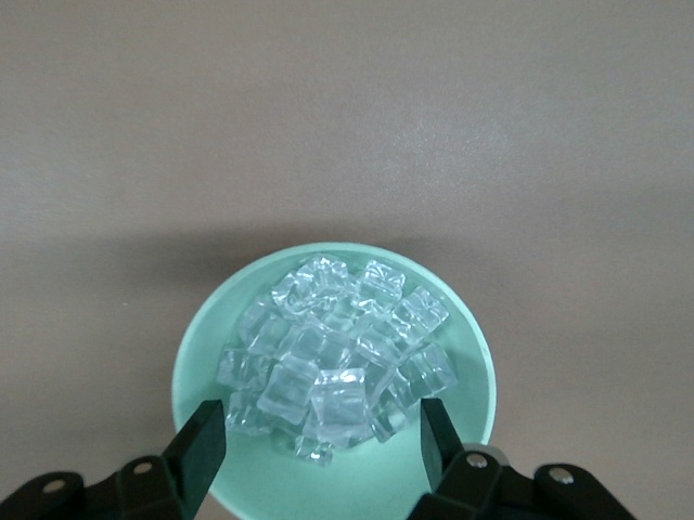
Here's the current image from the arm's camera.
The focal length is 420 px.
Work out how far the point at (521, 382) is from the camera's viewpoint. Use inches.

Roughly 9.1in

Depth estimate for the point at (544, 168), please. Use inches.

Roughly 8.4in

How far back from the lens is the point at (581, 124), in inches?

Roughly 8.3in

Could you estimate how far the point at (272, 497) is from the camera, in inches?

Roughly 7.7in

